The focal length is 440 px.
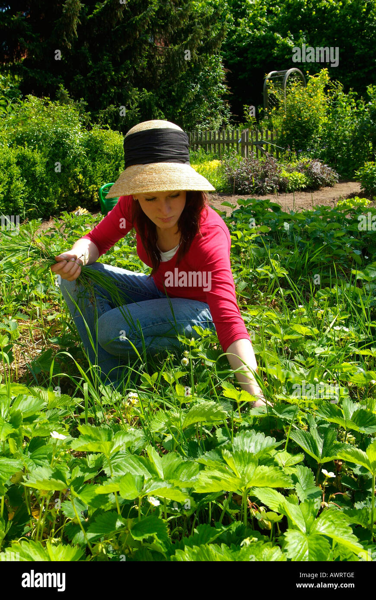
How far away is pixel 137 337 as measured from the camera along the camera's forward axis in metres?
2.13

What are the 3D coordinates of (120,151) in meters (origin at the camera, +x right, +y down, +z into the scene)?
(-1.12, -2.46, 7.23)

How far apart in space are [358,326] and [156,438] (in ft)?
4.14

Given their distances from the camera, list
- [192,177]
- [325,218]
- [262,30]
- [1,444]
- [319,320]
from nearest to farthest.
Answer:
[1,444]
[192,177]
[319,320]
[325,218]
[262,30]

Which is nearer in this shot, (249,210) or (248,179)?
(249,210)

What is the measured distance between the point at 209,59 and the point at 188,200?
15.7 meters

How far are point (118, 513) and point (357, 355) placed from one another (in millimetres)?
1450

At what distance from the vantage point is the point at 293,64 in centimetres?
1806

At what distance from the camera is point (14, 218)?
522 cm

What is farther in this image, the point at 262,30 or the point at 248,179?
the point at 262,30

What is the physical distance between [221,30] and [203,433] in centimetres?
1623

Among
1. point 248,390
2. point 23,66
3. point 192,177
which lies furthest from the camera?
point 23,66

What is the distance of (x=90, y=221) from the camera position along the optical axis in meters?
4.29

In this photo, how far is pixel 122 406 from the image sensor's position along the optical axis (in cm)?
171

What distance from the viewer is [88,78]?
38.3 ft

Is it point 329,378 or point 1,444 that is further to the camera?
point 329,378

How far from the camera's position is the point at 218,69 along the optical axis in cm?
1620

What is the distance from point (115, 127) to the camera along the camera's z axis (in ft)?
39.7

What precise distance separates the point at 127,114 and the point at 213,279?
11.5 meters

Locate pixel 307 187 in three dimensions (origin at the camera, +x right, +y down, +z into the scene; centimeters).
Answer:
(224, -211, 817)

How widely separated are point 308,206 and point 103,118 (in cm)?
774

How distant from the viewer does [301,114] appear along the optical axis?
9.97m

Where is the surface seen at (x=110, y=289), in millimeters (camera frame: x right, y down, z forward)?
(-404, -53, 2289)
